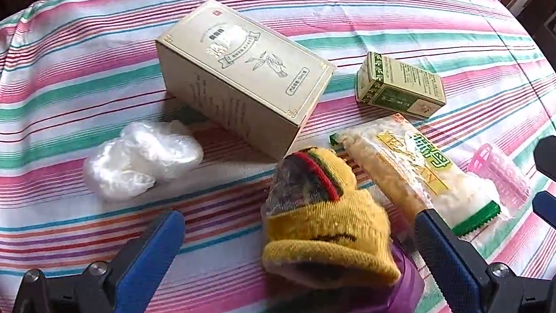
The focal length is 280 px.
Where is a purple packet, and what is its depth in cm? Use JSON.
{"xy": [384, 303], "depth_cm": 11.1}
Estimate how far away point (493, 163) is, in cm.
18.3
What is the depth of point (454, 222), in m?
0.124
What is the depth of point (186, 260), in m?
0.132
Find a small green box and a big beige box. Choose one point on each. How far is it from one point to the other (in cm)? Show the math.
Small green box: at (398, 86), depth ≈ 19.4 cm
Big beige box: at (246, 75), depth ≈ 14.0 cm
Difference across the image ≈ 10.2 cm
Depth difference = 19.4 − 14.0 = 5.4 cm
Total distance = √(difference across the image² + depth difference²) = √(10.2² + 5.4²) = 11.5 cm
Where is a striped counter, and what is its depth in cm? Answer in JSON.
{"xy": [76, 94], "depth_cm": 15.5}
